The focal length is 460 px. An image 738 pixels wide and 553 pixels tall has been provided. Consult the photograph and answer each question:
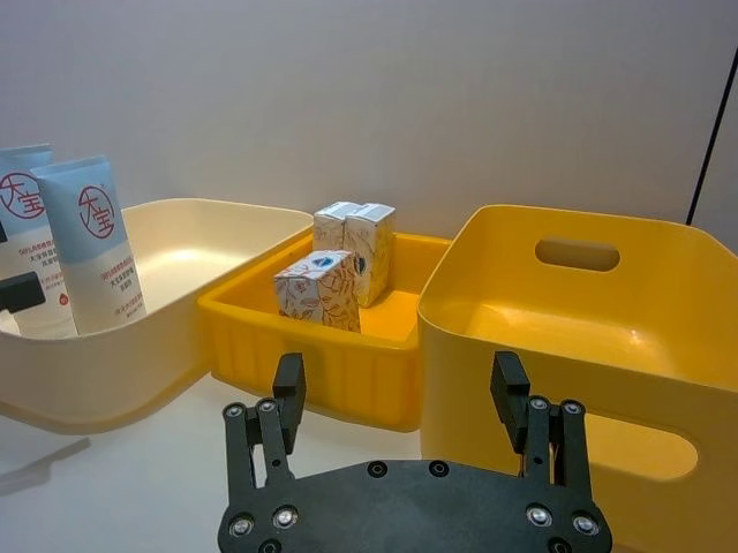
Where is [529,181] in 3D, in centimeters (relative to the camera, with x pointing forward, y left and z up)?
(46.5, -16.3, 9.8)

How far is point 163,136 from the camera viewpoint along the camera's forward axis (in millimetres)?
607

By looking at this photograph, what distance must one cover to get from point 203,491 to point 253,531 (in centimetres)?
19.8

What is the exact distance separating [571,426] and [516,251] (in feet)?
1.181

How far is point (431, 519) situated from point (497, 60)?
1.428ft

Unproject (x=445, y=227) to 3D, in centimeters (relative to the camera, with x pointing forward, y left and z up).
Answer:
(51.3, -8.4, 5.5)

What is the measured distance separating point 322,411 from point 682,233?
36.4 centimetres

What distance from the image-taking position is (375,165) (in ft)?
1.695

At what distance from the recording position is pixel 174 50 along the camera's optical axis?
55.3cm

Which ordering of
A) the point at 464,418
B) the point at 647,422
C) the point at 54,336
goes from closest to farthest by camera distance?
1. the point at 647,422
2. the point at 464,418
3. the point at 54,336

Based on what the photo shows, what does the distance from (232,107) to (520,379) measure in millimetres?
519

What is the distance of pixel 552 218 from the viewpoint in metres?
0.461

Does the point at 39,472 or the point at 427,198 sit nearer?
the point at 39,472

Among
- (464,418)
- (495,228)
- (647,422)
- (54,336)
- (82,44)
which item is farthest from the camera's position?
(82,44)

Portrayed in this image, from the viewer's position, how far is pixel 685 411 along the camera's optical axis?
0.190 metres

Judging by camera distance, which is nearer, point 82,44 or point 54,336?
point 54,336

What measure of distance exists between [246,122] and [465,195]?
0.926ft

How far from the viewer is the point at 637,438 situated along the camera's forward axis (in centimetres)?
32.8

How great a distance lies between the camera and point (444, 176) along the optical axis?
494 millimetres

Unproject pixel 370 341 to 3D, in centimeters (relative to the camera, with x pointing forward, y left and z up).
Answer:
(30.1, 0.0, -4.3)

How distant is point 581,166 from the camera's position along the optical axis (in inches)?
17.42

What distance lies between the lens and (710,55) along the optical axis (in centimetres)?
37.8
